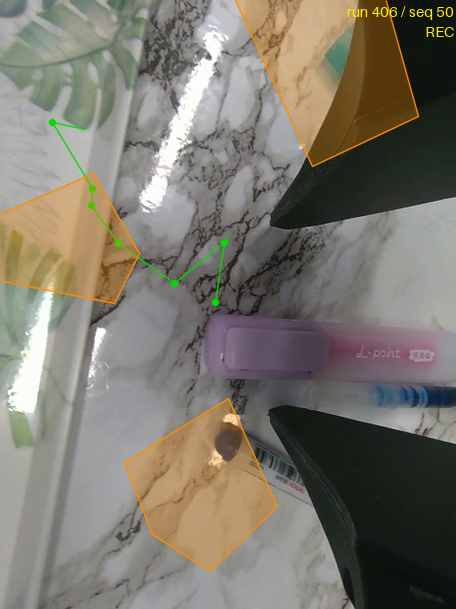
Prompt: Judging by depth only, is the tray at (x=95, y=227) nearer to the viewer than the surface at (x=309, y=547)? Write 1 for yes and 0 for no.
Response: 1

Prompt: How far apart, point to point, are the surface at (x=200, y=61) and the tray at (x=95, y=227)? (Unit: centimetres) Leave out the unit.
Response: 8.4

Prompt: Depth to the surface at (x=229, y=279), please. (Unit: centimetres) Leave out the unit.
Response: 14.8

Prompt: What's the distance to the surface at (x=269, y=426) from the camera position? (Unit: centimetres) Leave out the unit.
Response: 15.1

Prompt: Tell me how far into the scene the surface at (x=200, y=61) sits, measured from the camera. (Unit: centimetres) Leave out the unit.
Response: 14.8

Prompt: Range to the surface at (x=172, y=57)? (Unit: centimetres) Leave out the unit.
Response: 14.4

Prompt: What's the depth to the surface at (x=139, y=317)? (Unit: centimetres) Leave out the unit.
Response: 13.8

